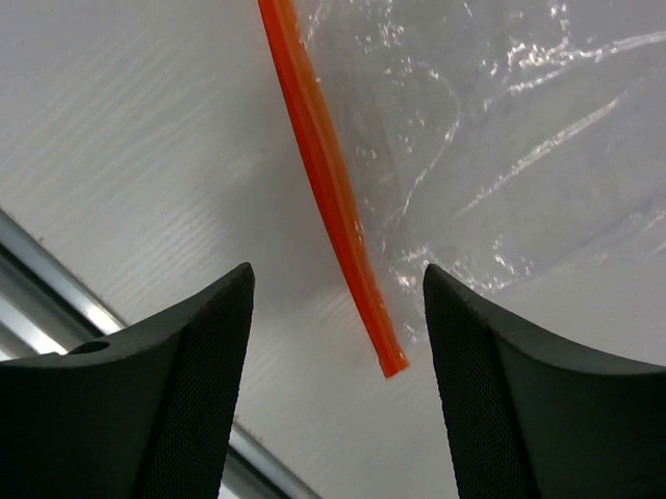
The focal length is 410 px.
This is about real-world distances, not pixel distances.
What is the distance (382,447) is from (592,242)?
0.177 meters

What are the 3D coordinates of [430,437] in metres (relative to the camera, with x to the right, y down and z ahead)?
(0.056, 0.119, 0.245)

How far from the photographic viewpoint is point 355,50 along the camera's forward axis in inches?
8.09

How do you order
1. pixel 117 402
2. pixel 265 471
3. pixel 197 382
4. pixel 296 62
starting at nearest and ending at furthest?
pixel 117 402 < pixel 197 382 < pixel 296 62 < pixel 265 471

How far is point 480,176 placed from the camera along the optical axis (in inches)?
8.88

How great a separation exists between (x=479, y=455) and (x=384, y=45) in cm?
19.0

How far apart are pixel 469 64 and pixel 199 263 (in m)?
0.177

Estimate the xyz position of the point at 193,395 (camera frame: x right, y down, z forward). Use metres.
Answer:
(-0.033, 0.035, 0.091)

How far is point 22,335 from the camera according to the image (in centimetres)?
19.3

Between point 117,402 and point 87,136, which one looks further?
point 87,136

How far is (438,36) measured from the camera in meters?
0.211

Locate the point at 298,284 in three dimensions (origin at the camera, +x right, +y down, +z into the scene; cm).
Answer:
(-2.2, 2.2, 21.9)

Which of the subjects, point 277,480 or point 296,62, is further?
point 277,480

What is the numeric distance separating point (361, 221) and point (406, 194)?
29 mm

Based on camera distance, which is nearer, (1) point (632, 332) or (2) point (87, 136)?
(2) point (87, 136)

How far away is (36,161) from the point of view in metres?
0.191

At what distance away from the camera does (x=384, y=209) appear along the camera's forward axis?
220 millimetres

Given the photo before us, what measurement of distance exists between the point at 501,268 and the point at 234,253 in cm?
15.1

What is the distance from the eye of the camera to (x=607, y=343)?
25.4 cm

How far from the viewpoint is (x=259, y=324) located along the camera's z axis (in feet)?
0.719

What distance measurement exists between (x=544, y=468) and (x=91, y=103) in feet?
0.733

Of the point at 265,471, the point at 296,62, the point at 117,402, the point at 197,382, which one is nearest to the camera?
the point at 117,402

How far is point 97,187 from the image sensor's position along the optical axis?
19.7 centimetres
